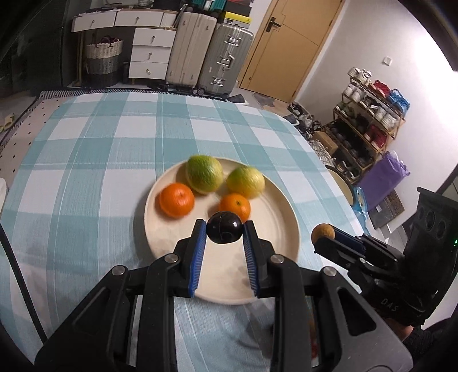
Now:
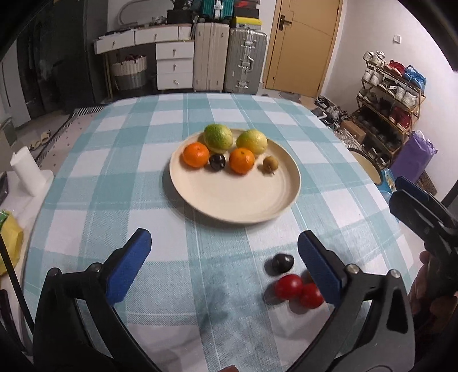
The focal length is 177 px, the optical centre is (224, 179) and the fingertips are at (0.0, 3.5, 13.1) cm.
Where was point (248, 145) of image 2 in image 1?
[244, 190]
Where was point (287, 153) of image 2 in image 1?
[283, 195]
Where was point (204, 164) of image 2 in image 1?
[188, 212]
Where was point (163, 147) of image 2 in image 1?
[131, 175]
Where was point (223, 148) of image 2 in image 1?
[212, 190]
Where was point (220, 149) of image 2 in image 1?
[208, 191]
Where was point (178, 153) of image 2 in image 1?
[154, 195]
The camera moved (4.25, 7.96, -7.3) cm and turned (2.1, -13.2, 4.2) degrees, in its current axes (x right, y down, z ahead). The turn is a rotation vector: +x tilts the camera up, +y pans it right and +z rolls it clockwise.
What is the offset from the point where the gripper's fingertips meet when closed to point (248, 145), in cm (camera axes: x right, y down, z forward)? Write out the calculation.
Match in image 1: (244, 190)
Lens distortion: small
Corrected for the turn = (244, 190) rotated by (-2.1, 13.2, -4.2) degrees = (288, 194)
Shift in y = 194 - 145 = 49 px
Pixels from centre = 194 - 179 = 15 px
Depth = (focal length × move down - pixels from centre × move ahead) / shift = (177 × 7.96 - 15 × (-7.3)) / 49 = (1408.92 - (-109.5)) / 49 = 1518.42 / 49 = 31.0 cm
Right of the camera = (x - centre x) × depth / focal length = (248 - 224) × 31.0 / 177 = 4.2 cm
Down from the camera = (y - centre y) × depth / focal length = (145 - 179) × 31.0 / 177 = -6.0 cm
From the fingertips = (right, down, depth) - fingertips = (4.2, -6.0, 31.0) - (0.0, 3.5, 13.1) = (4.2, -9.5, 17.9) cm
Between the fingers? no
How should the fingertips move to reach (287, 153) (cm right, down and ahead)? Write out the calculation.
Match in image 1: (283, 195)
Lens distortion: small
Corrected for the turn = (283, 195) rotated by (-2.1, 13.2, -4.2) degrees = (335, 197)
Shift in x = 335 - 287 = 48 px
Pixels from centre = 335 - 224 = 111 px
Depth = (focal length × move right - pixels from centre × move ahead) / shift = (177 × 4.25 - 111 × (-7.3)) / 48 = (752.25 - (-810.3)) / 48 = 1562.55 / 48 = 32.6 cm
Right of the camera ≈ 12.2 cm
Down from the camera ≈ -5.0 cm
From the fingertips = (right, down, depth) - fingertips = (12.2, -5.0, 32.6) - (0.0, 3.5, 13.1) = (12.2, -8.5, 19.5) cm
Between the fingers? no
